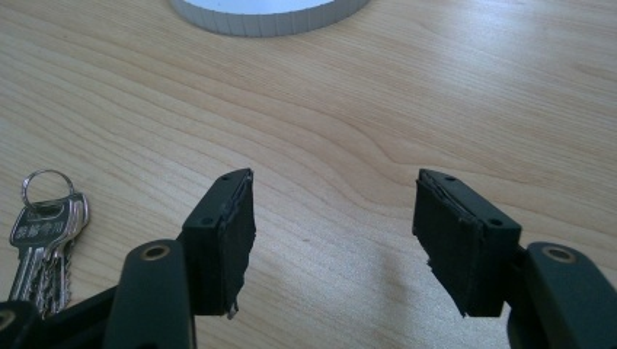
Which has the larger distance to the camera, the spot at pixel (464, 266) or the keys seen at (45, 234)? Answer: the keys seen at (45, 234)
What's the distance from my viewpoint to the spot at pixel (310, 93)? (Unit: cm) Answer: 17.7 cm
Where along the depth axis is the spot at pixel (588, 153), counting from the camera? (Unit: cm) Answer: 15.1 cm
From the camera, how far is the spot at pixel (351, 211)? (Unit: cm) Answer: 14.0 cm
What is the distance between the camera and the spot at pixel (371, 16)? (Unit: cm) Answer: 21.1 cm
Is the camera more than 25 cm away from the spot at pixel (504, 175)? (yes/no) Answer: no
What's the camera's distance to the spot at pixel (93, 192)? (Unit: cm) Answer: 15.0 cm
